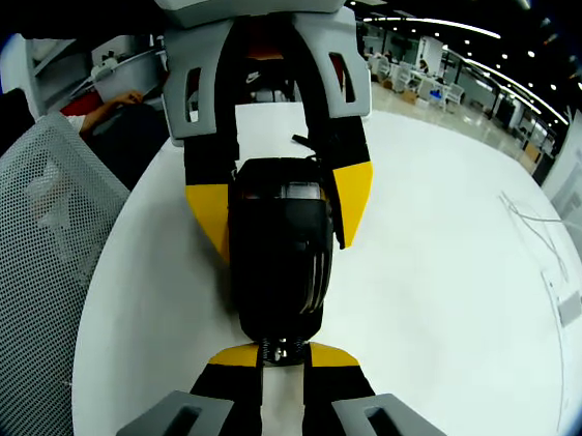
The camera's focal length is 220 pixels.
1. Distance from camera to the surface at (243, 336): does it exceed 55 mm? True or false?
True
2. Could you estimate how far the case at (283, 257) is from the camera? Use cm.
About 8.3 cm
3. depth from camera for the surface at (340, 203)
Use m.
About 0.107 m
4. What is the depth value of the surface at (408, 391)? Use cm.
About 9.5 cm
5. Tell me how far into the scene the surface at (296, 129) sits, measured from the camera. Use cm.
About 33.5 cm
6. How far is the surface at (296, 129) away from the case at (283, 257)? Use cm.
About 29.7 cm
